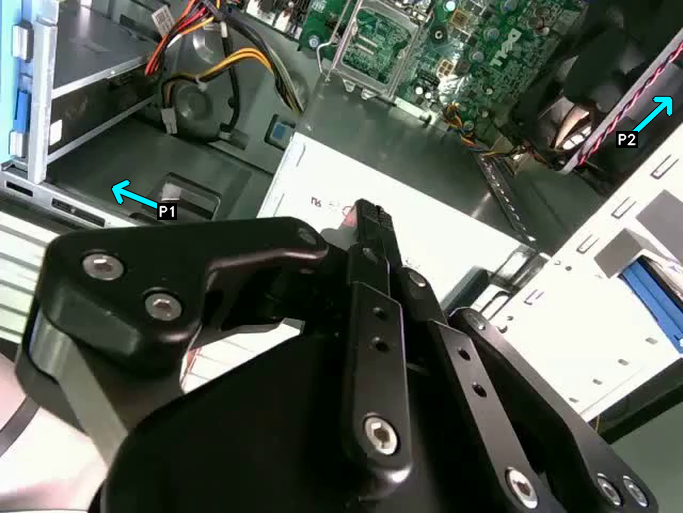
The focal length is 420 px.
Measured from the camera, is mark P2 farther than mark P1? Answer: no
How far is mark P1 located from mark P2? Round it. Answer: 12 inches
